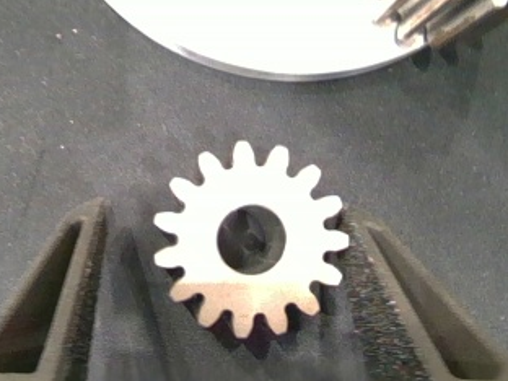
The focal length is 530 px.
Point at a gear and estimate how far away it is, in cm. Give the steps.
Location: (249, 188)
Edges: (251, 148), (251, 331)
Size in the image = 331 - 148 = 183 px
Actual size ≈ 3.9 cm
Distance = focal length · actual size / size in the image = 530 · 3.9 / 183 = 11.3 cm
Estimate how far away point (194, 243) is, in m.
0.113
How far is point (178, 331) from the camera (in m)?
0.140
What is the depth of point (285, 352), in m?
0.141
